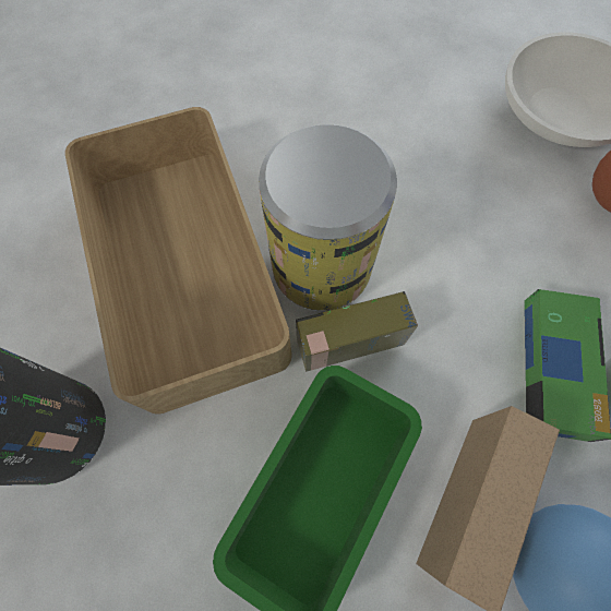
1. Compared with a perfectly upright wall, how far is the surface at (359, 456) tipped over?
~90 degrees
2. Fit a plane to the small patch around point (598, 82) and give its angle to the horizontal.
~36 degrees
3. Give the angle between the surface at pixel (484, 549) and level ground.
~0 degrees
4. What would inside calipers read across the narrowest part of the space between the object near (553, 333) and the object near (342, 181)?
~113 mm
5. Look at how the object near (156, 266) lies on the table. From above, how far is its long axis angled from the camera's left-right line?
~70 degrees
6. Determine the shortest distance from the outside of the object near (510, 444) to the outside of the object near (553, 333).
~12 mm
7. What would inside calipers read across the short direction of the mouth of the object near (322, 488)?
~55 mm
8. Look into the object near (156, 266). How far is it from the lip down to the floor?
~48 mm
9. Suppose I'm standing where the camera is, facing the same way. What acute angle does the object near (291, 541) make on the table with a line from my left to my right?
~60 degrees
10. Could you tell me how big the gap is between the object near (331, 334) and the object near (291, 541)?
~10 mm
